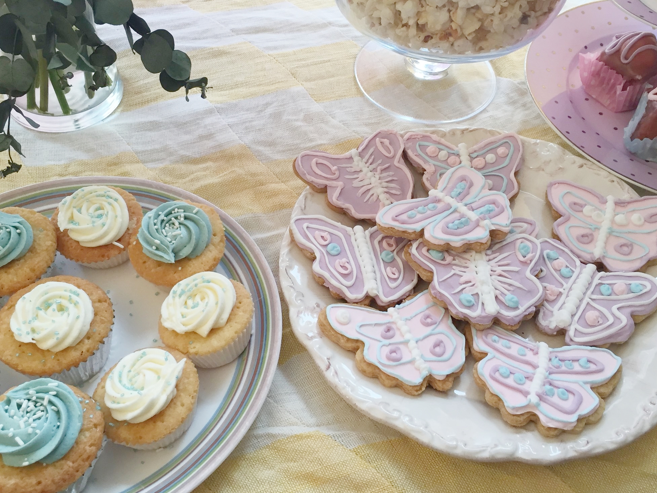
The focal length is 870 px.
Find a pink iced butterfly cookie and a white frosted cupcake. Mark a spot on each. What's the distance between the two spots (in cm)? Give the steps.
Pink iced butterfly cookie: pixel (543, 379), depth ≈ 51.0 cm
White frosted cupcake: pixel (148, 398), depth ≈ 49.2 cm
Difference in the image plane ≈ 22.7 cm
Depth difference = 51.0 - 49.2 = 1.8 cm
Distance = √(difference in the image plane² + depth difference²) = √(22.7² + 1.8²) = 22.8 cm
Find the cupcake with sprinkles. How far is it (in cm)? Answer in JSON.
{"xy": [33, 446], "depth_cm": 47.0}
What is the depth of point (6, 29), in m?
0.503
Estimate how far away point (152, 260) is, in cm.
57.6
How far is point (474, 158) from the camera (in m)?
0.632
